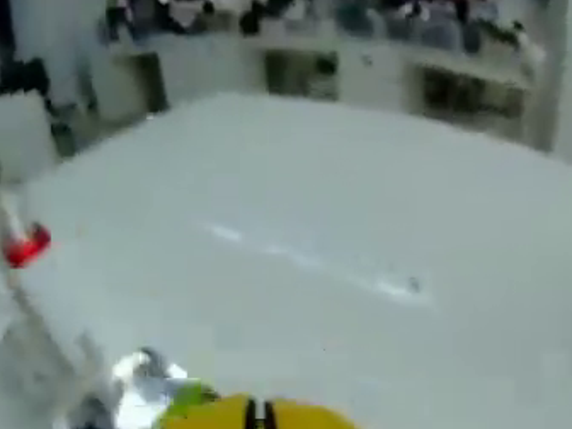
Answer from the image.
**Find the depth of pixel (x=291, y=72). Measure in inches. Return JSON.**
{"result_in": 102.0}

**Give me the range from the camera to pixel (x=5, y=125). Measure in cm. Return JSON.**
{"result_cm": 155.4}

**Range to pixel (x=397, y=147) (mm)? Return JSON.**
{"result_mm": 404}

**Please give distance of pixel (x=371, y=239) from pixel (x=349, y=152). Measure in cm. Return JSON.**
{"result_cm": 16.2}

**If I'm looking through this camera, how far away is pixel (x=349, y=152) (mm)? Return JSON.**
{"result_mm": 385}

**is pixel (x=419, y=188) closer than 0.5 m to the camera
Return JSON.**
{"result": true}

